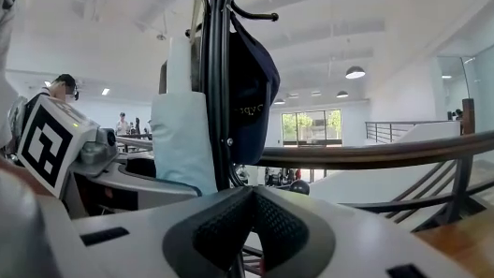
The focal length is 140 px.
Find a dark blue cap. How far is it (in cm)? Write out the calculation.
Location: (253, 86)
Edges: (254, 38), (254, 164)
Apparent span = 164 − 38 = 126 px
Physical span ≈ 24.5 cm
Distance = focal length × physical span / apparent span = 140 × 24.5 / 126 = 27.2 cm
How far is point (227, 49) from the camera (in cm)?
22.8
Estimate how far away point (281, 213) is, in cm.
7.7
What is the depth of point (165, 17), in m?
2.461
